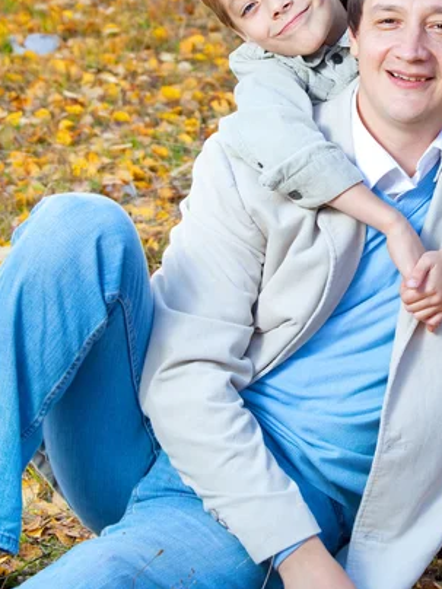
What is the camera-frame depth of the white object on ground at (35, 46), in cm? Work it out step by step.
Edges: (10, 41), (60, 44)
True size parallel to the image plane ≈ 26.1 cm
Size in pixels = √((60 − 10)² + (44 − 41)²) = 50 px
Focal length ≈ 1180 px
Distance = focal length × true size ÷ size in pixels = 1180 × 26.1 ÷ 50 = 616.0 cm
